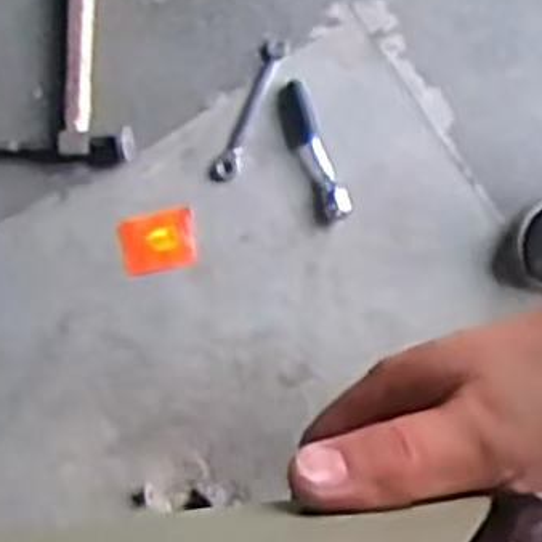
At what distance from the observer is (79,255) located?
1.161 metres

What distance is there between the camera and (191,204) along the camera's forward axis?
1.145m

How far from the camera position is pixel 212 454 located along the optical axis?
1154mm

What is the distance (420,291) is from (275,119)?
23.2 cm

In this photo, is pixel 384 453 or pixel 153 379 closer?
pixel 384 453

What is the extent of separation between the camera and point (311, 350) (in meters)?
1.119

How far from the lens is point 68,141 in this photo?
3.799ft

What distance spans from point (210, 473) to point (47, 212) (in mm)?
318

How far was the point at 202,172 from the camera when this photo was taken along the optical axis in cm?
113.9

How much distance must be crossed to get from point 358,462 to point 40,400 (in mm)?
875

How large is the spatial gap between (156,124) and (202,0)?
142mm

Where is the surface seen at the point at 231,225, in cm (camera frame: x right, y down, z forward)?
(-4.0, -4.7, 114.0)

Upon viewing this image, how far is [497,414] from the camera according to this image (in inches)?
13.39

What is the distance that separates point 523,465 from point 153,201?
33.44 inches

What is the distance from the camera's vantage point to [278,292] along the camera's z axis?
3.685ft

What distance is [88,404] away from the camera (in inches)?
45.52

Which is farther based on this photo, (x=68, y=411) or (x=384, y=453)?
(x=68, y=411)

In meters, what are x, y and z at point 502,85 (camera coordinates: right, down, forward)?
(0.239, -0.191, 1.126)

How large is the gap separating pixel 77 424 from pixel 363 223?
35.6 cm

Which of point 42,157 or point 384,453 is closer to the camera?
point 384,453

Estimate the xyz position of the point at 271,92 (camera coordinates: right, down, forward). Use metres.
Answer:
(0.001, -0.186, 1.148)
